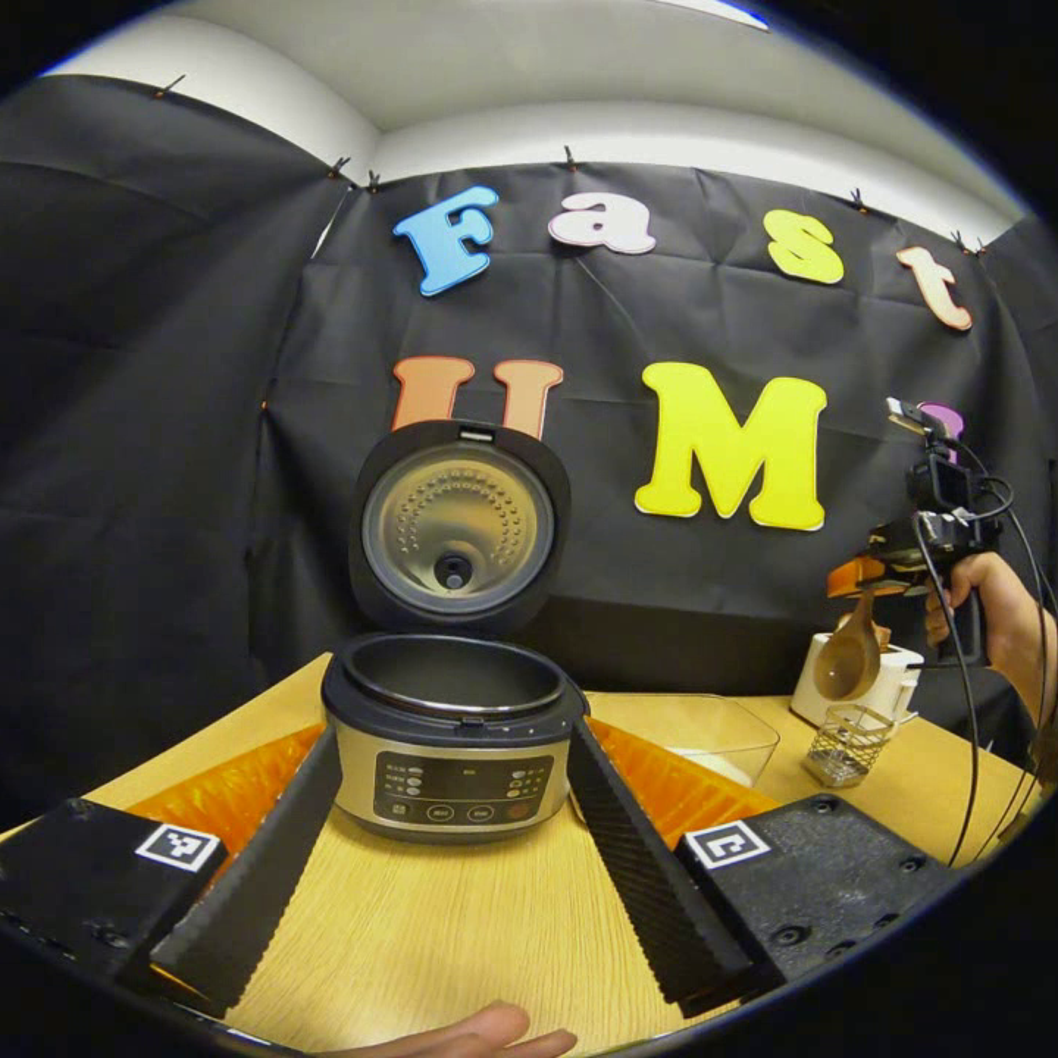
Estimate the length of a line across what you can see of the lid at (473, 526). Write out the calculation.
Physical size ≈ 19.5 cm
Endpoints: (351, 520), (561, 532)
Size in pixels = √((561 - 351)² + (532 - 520)²) = 210 px
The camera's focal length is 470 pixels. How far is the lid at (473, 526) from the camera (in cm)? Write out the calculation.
Distance from the camera = focal length × physical size / size in pixels = 470 × 19.5 / 210 = 43.6 cm
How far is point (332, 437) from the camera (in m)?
0.800
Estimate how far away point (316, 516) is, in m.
0.815
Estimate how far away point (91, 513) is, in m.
0.598
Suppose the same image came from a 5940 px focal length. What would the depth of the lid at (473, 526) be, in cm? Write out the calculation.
Distance from the camera = focal length × physical size / size in pixels = 5940 × 19.5 / 210 = 551.6 cm
